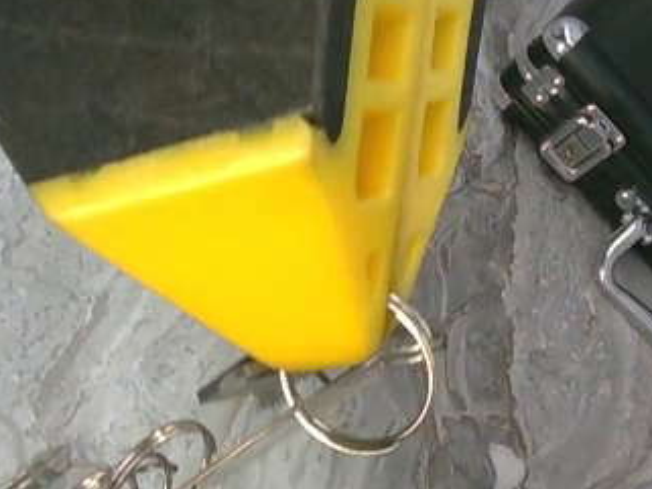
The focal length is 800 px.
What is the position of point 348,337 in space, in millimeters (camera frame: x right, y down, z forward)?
(3, 11, 95)

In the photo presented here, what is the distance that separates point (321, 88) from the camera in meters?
0.07

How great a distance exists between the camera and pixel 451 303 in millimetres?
339

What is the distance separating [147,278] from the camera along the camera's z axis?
0.305ft

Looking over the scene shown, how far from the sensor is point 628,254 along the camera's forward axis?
40.2 centimetres

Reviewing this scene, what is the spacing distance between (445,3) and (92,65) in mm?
45

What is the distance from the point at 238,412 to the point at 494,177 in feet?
0.59

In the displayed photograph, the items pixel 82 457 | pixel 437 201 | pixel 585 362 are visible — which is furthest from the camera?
pixel 585 362

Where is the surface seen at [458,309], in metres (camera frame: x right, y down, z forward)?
(0.057, 0.028, 0.339)

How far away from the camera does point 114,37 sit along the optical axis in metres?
0.08

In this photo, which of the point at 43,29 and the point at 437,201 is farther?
the point at 437,201

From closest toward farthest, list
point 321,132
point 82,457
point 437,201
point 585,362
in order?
point 321,132
point 437,201
point 82,457
point 585,362

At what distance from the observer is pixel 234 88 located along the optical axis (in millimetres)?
76

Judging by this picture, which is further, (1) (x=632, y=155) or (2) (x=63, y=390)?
(1) (x=632, y=155)

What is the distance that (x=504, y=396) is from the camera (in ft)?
1.08

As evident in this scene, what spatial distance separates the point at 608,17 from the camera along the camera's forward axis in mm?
376

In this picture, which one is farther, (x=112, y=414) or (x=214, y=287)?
(x=112, y=414)

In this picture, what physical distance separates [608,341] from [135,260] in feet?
1.07

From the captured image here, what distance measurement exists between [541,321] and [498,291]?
0.03 meters

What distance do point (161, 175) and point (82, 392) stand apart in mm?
196

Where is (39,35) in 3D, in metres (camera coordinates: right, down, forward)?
(-0.028, -0.021, 0.084)

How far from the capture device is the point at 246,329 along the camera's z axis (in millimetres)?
97
